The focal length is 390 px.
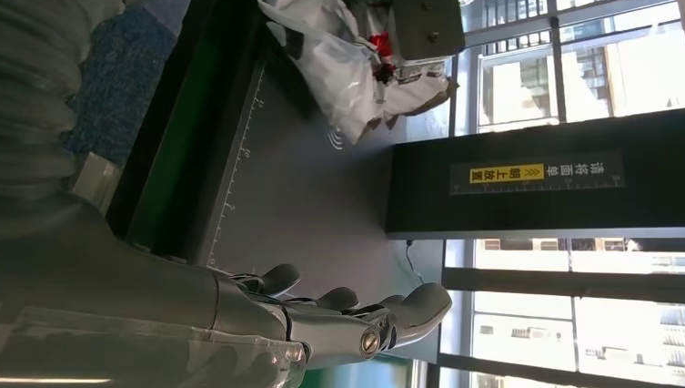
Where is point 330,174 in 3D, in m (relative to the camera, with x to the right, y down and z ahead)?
(-0.013, -0.022, 0.439)

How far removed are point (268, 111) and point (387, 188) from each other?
28.3cm

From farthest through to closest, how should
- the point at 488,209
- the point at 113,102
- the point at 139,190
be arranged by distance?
the point at 113,102 → the point at 488,209 → the point at 139,190

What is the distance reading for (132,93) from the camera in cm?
101.7

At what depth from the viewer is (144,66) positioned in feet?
3.433

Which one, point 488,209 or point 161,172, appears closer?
point 161,172

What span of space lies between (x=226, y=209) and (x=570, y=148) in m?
0.421

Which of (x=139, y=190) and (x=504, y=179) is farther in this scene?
(x=504, y=179)

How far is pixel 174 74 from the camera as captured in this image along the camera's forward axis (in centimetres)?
32.1

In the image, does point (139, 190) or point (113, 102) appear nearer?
point (139, 190)

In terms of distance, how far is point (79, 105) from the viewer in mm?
893

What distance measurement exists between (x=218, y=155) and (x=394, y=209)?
326mm

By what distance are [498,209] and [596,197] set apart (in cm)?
10.8

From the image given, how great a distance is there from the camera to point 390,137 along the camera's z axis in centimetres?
60.8

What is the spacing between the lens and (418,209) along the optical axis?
55.1cm

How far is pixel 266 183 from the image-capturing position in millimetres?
339

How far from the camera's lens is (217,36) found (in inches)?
13.27

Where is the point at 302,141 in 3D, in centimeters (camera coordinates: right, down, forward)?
(-4.0, -5.2, 39.3)

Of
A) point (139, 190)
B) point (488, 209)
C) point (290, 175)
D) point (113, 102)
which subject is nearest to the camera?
point (139, 190)

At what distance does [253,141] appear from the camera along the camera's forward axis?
0.327 meters

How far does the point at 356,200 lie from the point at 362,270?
92 mm

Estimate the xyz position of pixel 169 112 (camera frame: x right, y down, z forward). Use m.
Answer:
(-0.132, -0.062, 0.298)

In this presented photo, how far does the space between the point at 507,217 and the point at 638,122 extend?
18.6 cm
